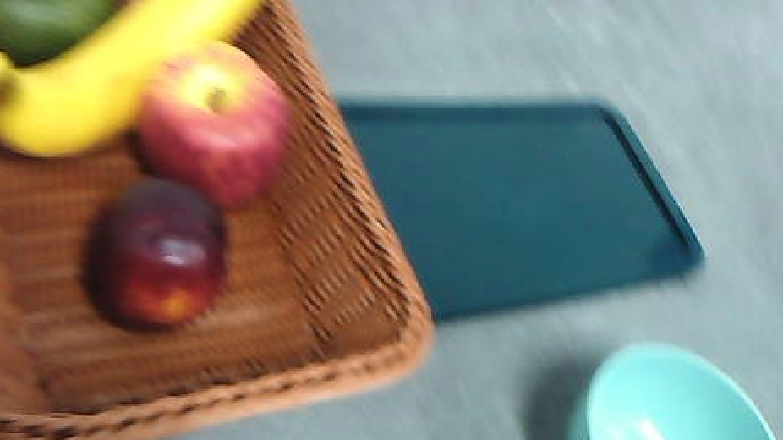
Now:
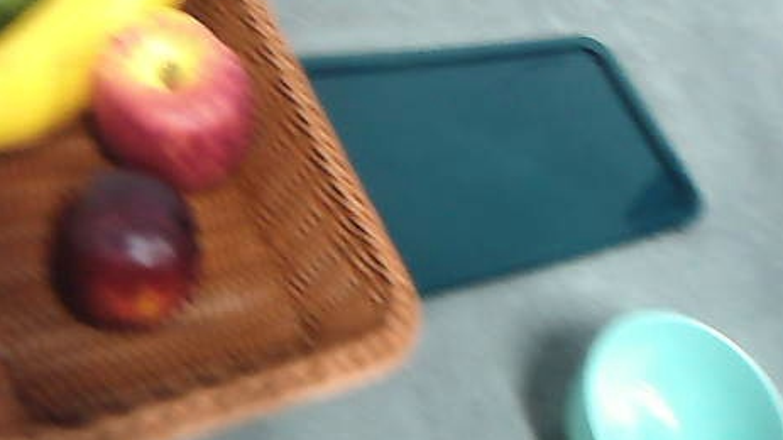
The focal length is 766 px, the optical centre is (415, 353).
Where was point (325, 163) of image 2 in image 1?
[352, 188]
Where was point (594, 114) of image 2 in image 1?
[603, 168]
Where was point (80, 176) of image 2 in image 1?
[119, 188]
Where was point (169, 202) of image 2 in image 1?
[205, 210]
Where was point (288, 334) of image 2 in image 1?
[302, 346]
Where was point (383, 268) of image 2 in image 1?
[399, 285]
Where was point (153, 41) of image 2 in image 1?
[203, 68]
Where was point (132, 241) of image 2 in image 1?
[167, 242]
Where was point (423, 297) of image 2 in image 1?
[434, 320]
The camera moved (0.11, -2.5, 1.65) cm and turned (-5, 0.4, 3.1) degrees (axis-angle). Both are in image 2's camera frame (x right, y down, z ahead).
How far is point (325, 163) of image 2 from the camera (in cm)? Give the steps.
In image 1: (352, 188)
Lens distortion: small
With the camera's turn undone = (352, 188) rotated by (5, -0.4, -3.1) degrees = (334, 120)
Disparity in y = 120 - 163 = -43 px
Pixels from centre = 120 - 353 = -233 px
Depth = (focal length · move down - pixels from centre · move ahead) / disparity = (766 · (-2.5) - (-233) · 1.65) / (-43) = (-1915 - (-384.45)) / (-43) = -1530.55 / (-43) = 35.6 cm
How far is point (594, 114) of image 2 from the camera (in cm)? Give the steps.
In image 1: (603, 168)
Lens distortion: small
With the camera's turn undone = (603, 168) rotated by (5, -0.4, -3.1) degrees = (590, 86)
Disparity in y = 86 - 114 = -28 px
Pixels from centre = 86 - 353 = -267 px
Depth = (focal length · move down - pixels from centre · move ahead) / disparity = (766 · (-2.5) - (-267) · 1.65) / (-28) = (-1915 - (-440.55)) / (-28) = -1474.45 / (-28) = 52.7 cm
